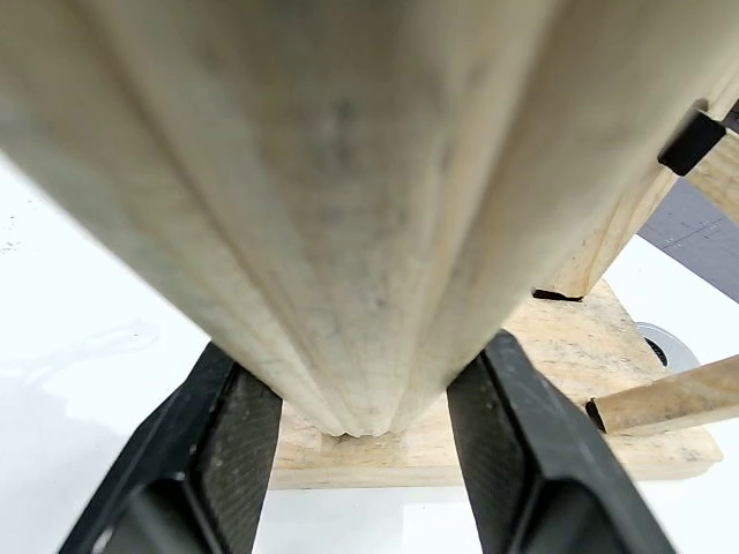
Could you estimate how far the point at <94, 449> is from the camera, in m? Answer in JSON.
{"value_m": 0.153}
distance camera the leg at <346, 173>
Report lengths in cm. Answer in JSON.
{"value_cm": 3.5}
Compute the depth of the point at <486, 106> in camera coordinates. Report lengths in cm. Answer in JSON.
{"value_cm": 3.2}
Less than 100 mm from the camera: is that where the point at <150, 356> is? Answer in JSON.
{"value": false}
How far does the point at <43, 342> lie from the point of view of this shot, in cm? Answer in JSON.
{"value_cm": 18.0}
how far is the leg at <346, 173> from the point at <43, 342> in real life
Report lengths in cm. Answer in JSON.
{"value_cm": 22.2}
